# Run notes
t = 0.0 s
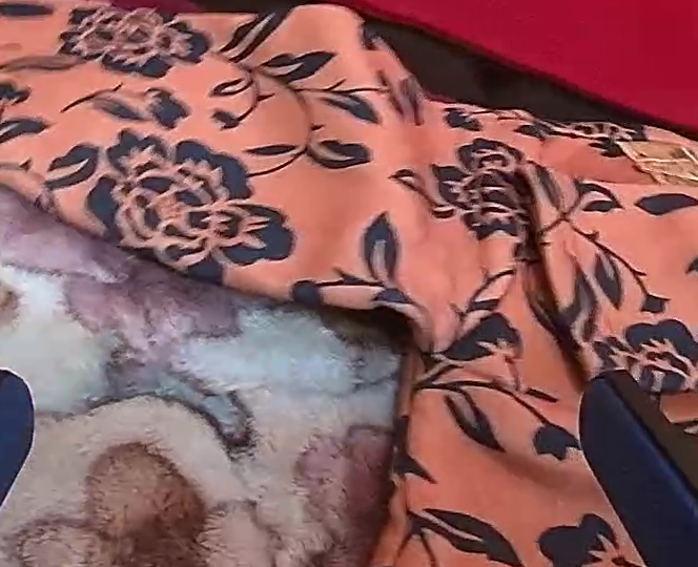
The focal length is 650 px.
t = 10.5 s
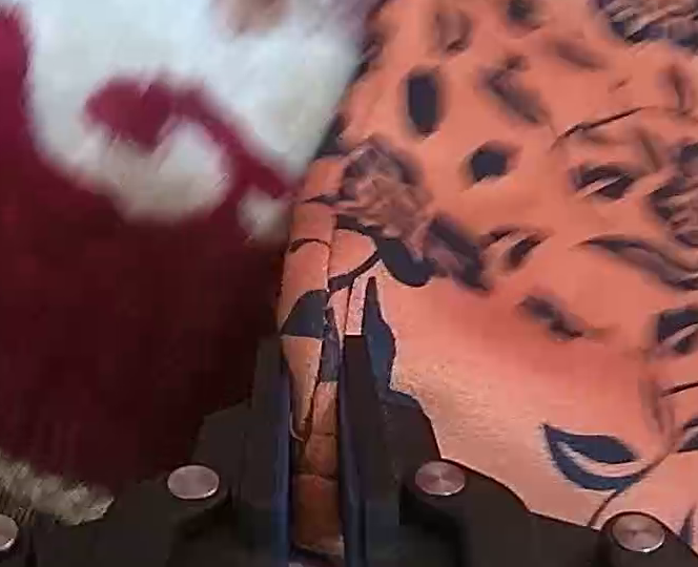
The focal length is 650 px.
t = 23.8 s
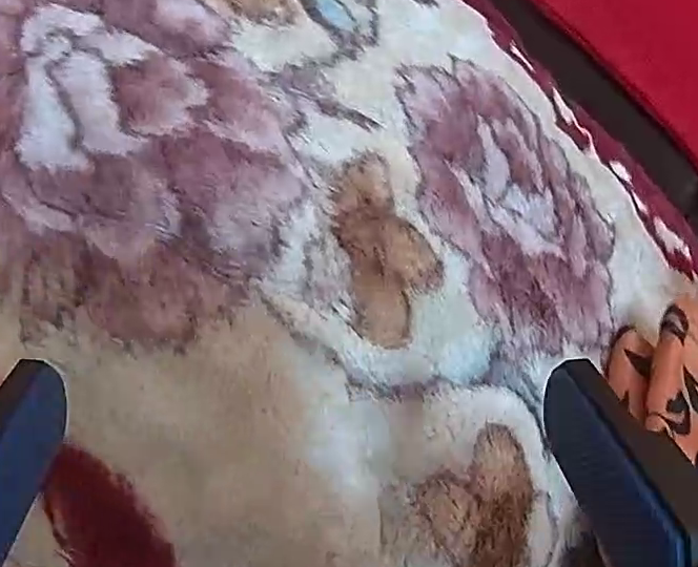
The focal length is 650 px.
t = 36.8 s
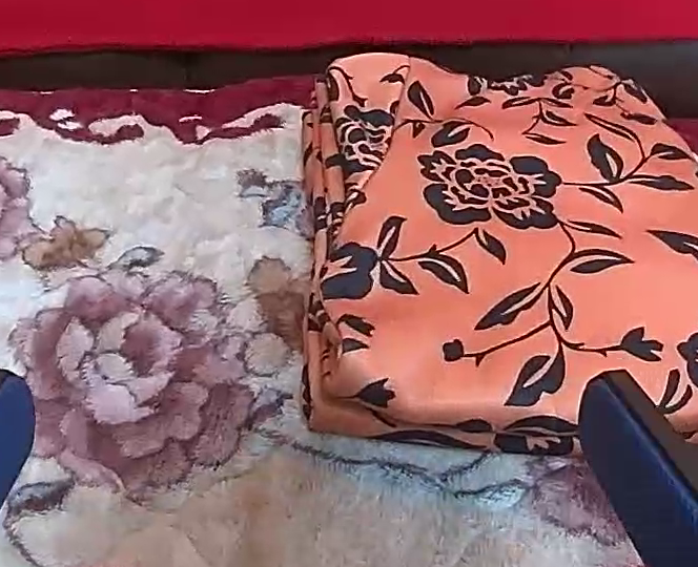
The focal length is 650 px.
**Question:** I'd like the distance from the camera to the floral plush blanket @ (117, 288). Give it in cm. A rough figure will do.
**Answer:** 34

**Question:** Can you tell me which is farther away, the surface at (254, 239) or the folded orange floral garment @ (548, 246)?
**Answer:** surface at (254, 239)

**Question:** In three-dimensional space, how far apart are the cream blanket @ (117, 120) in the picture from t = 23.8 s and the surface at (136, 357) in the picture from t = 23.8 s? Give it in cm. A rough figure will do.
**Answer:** 7

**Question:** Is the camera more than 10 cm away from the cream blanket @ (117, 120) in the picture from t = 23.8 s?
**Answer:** yep

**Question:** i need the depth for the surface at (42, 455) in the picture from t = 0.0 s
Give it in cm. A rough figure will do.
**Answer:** 15

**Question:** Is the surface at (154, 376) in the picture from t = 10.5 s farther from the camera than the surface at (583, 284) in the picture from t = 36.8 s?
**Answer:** nope

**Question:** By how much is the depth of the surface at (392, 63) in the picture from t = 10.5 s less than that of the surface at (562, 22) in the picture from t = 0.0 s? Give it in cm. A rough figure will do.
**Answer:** 19

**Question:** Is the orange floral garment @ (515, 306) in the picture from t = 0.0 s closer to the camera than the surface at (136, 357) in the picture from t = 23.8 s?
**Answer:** nope

